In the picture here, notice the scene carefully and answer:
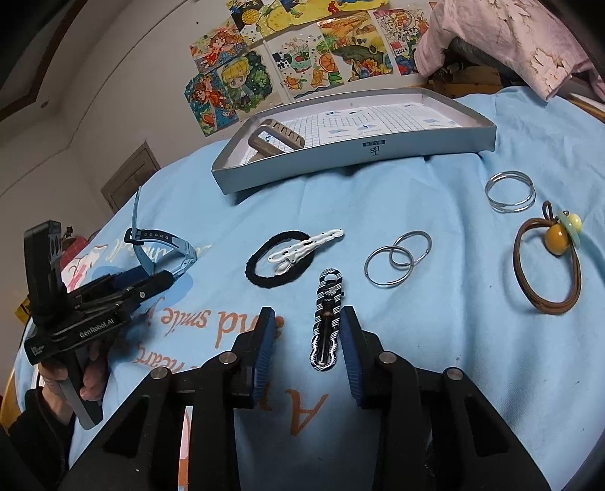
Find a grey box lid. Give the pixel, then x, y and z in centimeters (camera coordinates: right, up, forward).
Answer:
(355, 151), at (5.2, 10.5, 21.4)

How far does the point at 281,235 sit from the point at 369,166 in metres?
0.12

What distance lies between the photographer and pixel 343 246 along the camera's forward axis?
0.500ft

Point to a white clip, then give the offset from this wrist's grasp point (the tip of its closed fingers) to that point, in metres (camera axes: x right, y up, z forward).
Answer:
[306, 245], offset (0.000, 0.043, 0.029)

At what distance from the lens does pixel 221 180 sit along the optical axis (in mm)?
248

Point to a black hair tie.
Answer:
(253, 269)

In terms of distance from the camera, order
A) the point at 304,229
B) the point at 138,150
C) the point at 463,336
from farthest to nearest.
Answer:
the point at 138,150
the point at 304,229
the point at 463,336

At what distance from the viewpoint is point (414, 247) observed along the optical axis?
12.6cm

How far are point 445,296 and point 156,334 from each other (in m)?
0.20

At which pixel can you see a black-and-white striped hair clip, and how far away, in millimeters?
(326, 321), 116 millimeters

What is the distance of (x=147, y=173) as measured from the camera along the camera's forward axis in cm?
136.2

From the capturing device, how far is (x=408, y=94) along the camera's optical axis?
0.34 metres

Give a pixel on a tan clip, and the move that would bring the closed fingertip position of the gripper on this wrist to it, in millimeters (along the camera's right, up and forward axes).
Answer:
[290,136], offset (-16, 166, 100)

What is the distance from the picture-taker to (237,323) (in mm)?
131

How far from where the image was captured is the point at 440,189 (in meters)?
0.16

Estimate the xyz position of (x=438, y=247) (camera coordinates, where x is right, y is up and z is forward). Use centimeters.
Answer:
(7.6, 0.4, 11.7)

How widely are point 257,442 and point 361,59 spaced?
124.3cm

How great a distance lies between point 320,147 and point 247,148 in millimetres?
180

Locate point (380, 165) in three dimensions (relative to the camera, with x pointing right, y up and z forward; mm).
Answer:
(79, 93, 220)

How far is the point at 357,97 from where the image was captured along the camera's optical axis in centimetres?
36.1

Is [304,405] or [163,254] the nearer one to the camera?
[304,405]

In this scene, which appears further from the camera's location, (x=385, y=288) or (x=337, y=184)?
(x=337, y=184)
